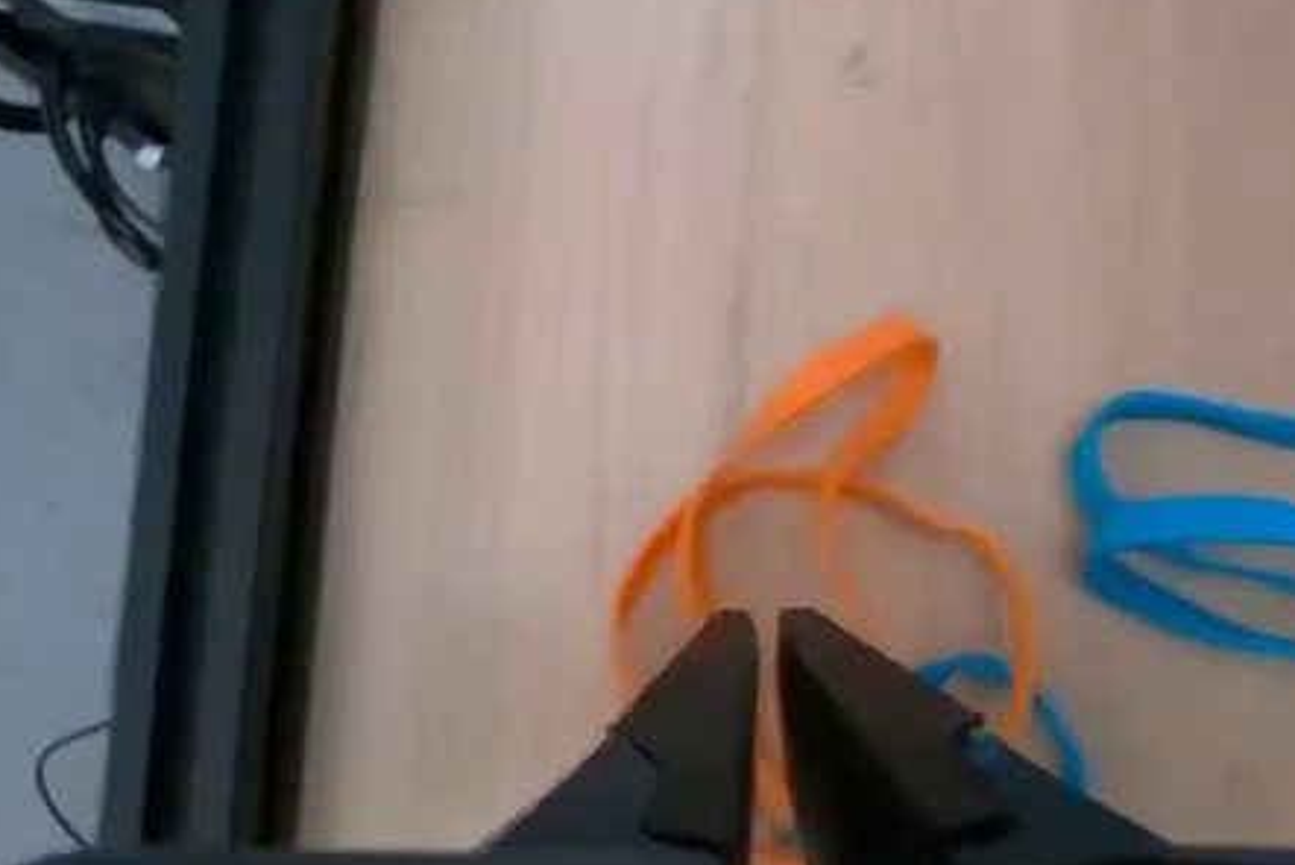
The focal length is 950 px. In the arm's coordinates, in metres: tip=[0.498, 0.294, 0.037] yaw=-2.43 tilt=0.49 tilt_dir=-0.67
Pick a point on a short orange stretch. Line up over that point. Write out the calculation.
Short orange stretch: pixel (892, 347)
Spot straight below the gripper: (778, 656)
Error right in the image ~ 0.018 m
Error up in the image ~ 0.045 m
Image right, in the arm's axes = (cos(yaw), sin(yaw)) = (cos(-2.43), sin(-2.43)) = (-0.757, -0.653)
Image up, in the arm's axes = (-sin(yaw), cos(yaw)) = (0.653, -0.757)
Move = error right * image right + error up * image up = 0.018 * (-0.757, -0.653) + 0.045 * (0.653, -0.757) = (0.016, -0.046) m
Goal = tip + move = (0.498, 0.294) + (0.016, -0.046) = (0.514, 0.248) m
Distance to move = sqrt(0.016**2 + (-0.046)**2) = 0.049 m
Lined up already (within 0.02 m)? 0.049 >= 0.02, so no
